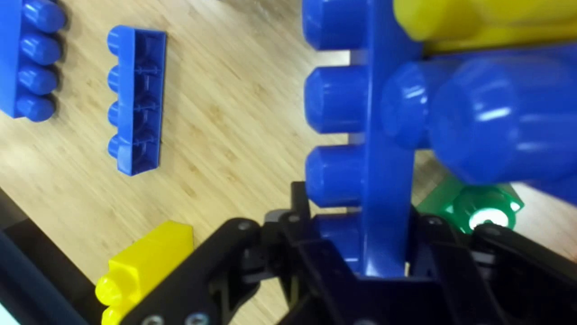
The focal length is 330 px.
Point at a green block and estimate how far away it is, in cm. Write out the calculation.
Pixel: (471, 206)
Opposite edges: (424, 198), (515, 213)
Apparent size = √((515 - 424)² + (213 - 198)²) = 92 px
Actual size ≈ 5.4 cm
Depth = focal length · actual size / apparent size = 330 · 5.4 / 92 = 19.4 cm
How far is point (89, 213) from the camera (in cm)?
38.7
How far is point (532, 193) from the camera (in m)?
0.216
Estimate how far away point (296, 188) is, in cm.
15.7
